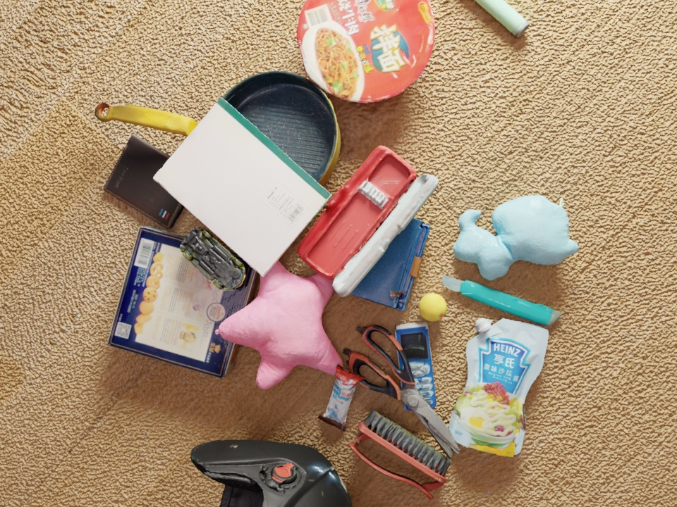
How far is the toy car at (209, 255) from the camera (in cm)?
90.1
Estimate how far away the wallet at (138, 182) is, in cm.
96.2
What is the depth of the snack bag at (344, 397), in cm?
93.2
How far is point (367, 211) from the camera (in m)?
0.852
